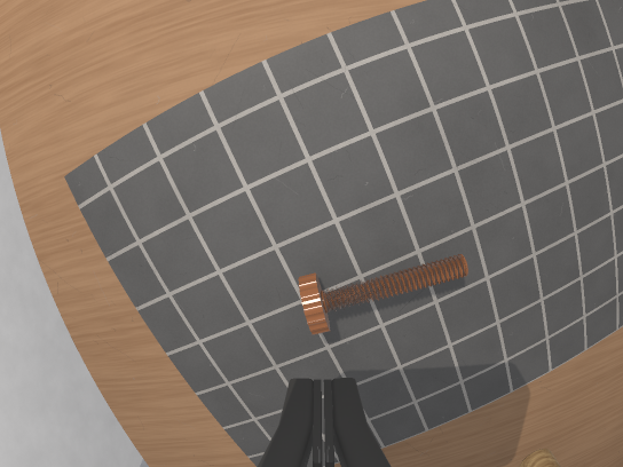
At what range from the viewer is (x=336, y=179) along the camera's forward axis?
0.148 meters

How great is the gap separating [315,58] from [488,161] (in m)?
0.082

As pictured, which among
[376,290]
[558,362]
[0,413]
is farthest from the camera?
[0,413]

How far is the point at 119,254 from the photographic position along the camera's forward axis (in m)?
0.155

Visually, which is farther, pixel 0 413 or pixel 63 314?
pixel 0 413

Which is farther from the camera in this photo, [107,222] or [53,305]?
[53,305]

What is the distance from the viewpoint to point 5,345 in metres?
0.416

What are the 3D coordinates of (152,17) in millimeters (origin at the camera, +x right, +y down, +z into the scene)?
(-64, -86, 127)

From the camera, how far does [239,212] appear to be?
15.1 cm

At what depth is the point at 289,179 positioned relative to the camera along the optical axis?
14.7cm

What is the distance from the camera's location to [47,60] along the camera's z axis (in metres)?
0.129

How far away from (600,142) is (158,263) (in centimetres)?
21.4

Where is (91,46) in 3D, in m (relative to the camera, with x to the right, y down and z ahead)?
(-0.093, -0.079, 0.129)

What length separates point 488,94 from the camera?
0.138 metres

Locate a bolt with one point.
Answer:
(373, 289)

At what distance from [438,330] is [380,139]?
0.302 ft

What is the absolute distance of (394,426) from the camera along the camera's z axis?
186 mm

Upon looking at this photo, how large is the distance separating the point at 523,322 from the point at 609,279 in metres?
0.061
